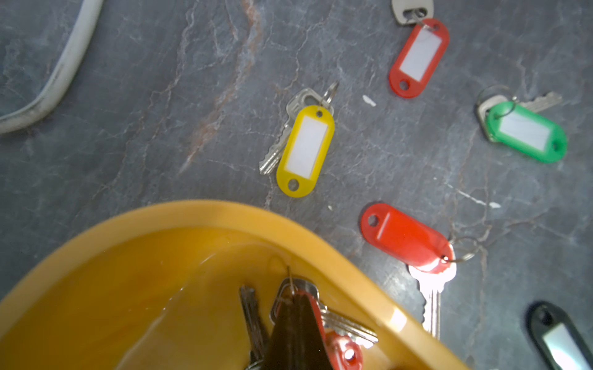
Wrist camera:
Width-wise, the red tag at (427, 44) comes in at 2 centimetres.
